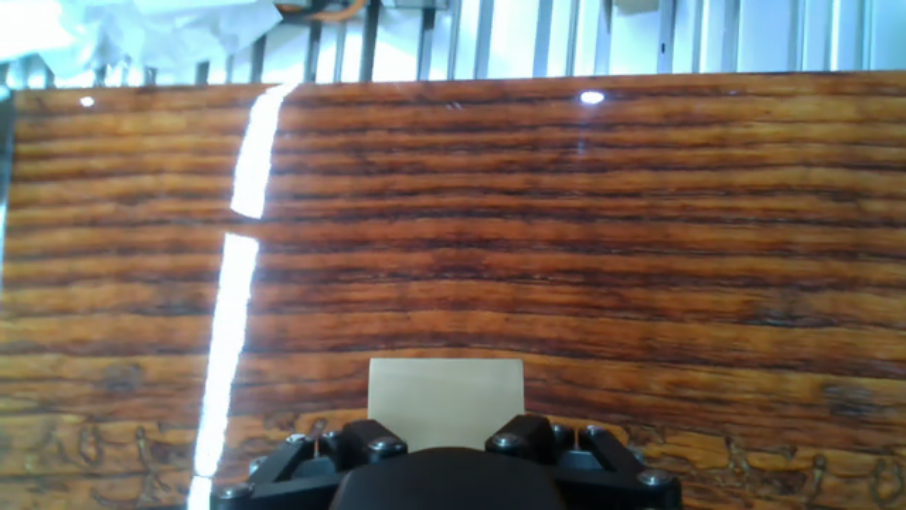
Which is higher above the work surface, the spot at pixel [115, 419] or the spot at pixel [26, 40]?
spot at pixel [26, 40]
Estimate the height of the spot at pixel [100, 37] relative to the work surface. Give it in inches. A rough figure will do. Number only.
1
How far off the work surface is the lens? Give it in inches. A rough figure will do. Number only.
16
